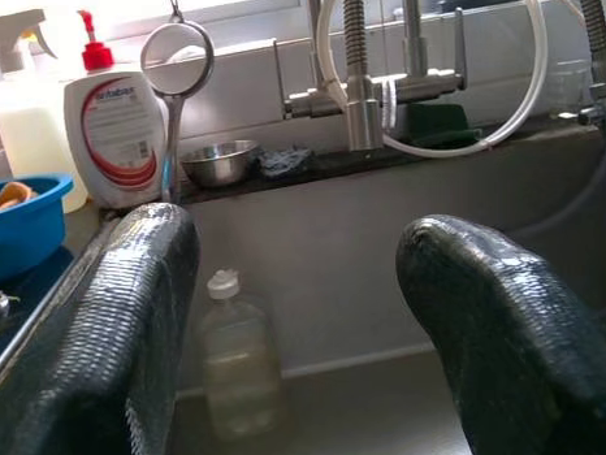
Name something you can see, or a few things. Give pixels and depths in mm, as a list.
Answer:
- bottle [236, 360]: 504 mm

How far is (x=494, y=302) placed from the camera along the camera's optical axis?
2.83 inches

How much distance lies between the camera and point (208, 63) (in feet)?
1.686

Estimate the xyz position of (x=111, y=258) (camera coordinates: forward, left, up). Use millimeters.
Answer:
(70, 26, -4)

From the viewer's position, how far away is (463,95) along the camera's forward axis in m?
0.570

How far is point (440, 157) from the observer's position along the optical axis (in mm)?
518

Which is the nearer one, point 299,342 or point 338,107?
point 338,107

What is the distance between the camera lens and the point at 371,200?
545mm

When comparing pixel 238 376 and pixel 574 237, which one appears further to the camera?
pixel 574 237

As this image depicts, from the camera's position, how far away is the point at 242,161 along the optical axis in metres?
0.518

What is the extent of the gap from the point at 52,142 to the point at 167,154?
0.379 feet

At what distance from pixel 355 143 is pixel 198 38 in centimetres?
27.0

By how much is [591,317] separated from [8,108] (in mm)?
557

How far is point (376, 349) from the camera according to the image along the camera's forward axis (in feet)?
1.979

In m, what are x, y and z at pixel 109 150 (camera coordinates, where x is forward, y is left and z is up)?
(0.491, 0.188, 0.075)

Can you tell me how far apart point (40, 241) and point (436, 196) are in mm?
379

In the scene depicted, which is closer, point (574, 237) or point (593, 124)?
point (593, 124)

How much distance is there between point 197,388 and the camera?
56.5cm
